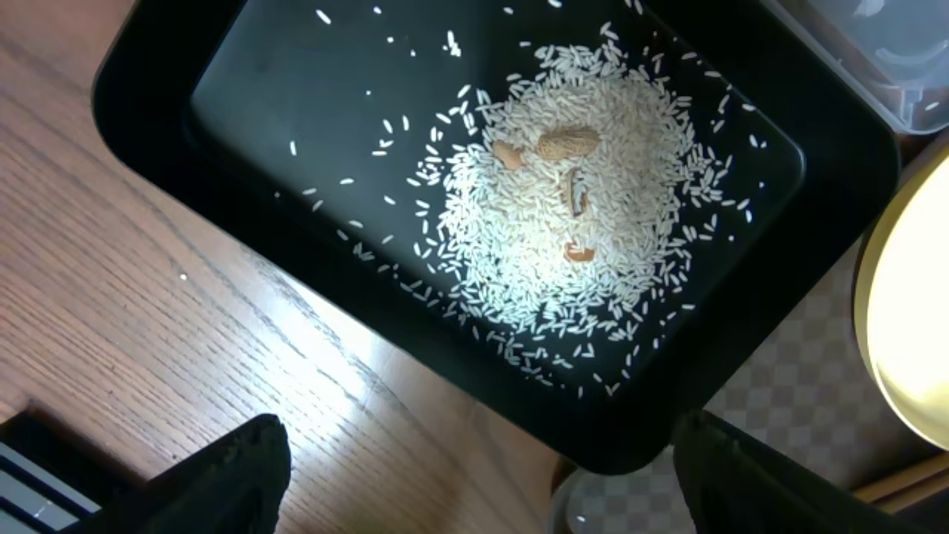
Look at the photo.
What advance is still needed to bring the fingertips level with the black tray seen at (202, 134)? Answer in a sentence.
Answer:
The gripper's remaining advance to be level with the black tray seen at (202, 134) is 5.8 inches.
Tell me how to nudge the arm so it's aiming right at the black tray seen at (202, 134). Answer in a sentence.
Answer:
To line the gripper up with the black tray seen at (202, 134), it should move 4.8 inches to the left and 1.3 inches up.
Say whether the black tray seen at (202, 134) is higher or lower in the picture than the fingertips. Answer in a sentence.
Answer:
In the picture, the black tray seen at (202, 134) appears higher than the fingertips.
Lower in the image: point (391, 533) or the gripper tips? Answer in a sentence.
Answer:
In the image, point (391, 533) appears lower than the gripper tips.
